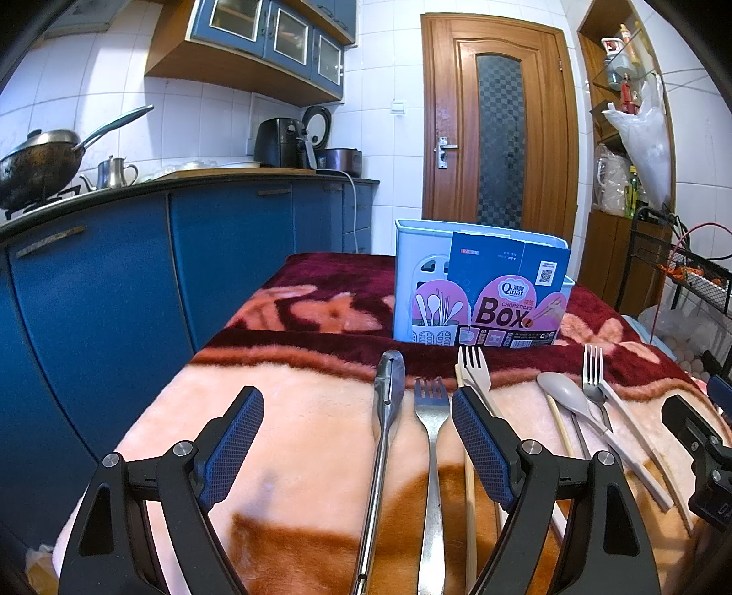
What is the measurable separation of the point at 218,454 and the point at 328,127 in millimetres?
1752

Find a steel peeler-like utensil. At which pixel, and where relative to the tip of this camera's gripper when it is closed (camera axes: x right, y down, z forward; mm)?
(386, 411), offset (17, 27, 40)

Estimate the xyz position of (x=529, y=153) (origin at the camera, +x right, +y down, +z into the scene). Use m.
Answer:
(0.874, -0.825, 1.095)

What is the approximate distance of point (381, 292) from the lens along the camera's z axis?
0.374m

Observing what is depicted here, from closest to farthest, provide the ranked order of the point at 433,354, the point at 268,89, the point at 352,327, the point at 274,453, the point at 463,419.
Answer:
the point at 463,419
the point at 274,453
the point at 433,354
the point at 352,327
the point at 268,89

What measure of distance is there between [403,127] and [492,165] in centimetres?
52.3

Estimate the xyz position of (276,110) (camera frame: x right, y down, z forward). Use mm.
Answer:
(-473, -1143, 1239)

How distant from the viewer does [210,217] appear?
58.5 centimetres

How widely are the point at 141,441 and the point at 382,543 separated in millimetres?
162

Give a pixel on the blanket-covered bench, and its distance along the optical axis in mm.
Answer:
[293,411], 177 mm

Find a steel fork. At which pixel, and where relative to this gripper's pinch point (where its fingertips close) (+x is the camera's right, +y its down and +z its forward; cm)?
(432, 425), offset (4.5, 3.5, 3.3)

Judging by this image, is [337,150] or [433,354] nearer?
[433,354]

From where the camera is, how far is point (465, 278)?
226 millimetres

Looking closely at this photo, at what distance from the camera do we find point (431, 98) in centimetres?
115.4

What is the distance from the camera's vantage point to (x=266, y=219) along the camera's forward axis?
783 millimetres

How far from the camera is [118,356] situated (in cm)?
41.7

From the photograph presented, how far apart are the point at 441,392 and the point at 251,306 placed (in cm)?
24.7

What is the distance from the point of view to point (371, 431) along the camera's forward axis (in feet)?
0.536

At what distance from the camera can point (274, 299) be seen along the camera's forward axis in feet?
1.116

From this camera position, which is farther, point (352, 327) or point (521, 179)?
point (521, 179)
